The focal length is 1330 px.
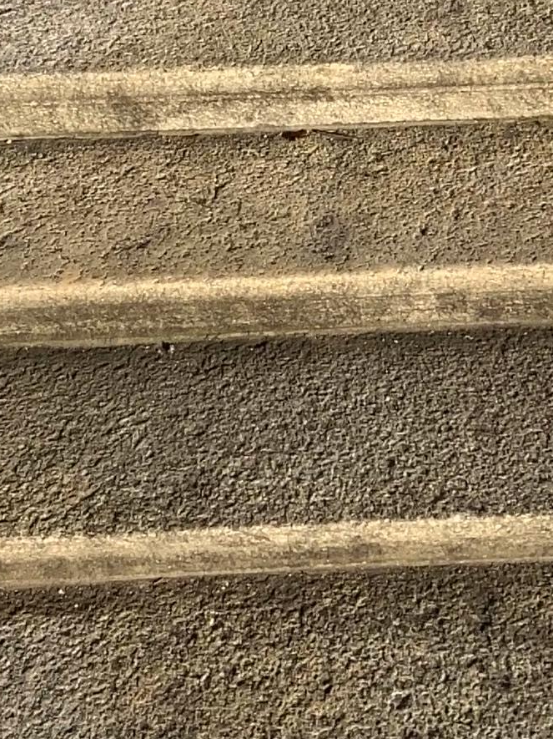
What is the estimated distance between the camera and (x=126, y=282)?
5.78 feet

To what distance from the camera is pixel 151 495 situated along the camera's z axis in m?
1.66

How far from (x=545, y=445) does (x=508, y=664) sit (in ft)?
0.90

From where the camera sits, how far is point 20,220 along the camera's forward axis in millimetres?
1827

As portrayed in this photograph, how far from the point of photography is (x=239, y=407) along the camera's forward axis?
5.79 feet

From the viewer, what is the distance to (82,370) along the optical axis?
182 cm

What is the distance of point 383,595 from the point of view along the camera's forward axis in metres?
1.72

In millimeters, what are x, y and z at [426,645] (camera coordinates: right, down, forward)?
(183, 332, 1666)

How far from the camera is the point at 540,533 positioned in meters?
1.67

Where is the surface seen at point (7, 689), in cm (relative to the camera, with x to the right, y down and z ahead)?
(-32, 37, 162)

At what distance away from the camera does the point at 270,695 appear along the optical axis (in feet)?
5.30

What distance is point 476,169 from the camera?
75.4 inches

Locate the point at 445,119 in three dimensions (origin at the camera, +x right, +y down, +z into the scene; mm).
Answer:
(254, -373, 1958)
